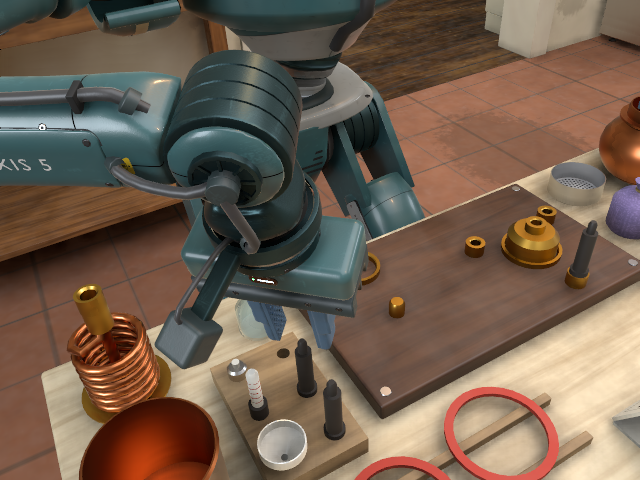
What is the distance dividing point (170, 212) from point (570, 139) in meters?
1.615

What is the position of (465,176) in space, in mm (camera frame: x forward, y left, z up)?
(2139, -549, 240)

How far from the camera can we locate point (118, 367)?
47.4 cm

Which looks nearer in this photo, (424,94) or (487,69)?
(424,94)

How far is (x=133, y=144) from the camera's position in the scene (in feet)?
0.867

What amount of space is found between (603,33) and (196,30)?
89.96 inches

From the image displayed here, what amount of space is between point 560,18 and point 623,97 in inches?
25.74

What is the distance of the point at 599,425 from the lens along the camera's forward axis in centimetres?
47.8

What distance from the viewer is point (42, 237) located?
5.400 ft

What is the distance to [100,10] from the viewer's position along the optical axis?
0.581 metres

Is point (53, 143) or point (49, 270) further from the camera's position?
point (49, 270)

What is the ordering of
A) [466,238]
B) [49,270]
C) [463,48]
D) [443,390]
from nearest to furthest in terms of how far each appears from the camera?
[443,390] → [466,238] → [49,270] → [463,48]

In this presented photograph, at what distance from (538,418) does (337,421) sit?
17.1cm

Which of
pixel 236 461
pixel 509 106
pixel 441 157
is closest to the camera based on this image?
pixel 236 461

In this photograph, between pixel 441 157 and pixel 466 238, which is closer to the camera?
pixel 466 238

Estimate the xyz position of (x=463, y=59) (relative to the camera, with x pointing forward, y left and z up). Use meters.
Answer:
(3.034, -0.768, 0.966)

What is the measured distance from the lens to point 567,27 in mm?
3031

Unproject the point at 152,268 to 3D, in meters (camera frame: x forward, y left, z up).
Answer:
(1.818, 0.537, -0.091)

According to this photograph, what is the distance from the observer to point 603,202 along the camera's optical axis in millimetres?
724

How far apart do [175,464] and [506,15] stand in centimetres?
311.3

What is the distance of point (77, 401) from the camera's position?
527 mm

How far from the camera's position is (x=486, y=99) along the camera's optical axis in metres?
2.642

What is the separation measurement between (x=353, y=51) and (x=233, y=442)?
9.878 ft
